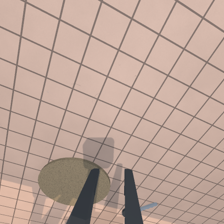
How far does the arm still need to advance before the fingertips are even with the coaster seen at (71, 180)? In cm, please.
4.2 cm
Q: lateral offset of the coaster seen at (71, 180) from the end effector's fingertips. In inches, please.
left 2.4 in
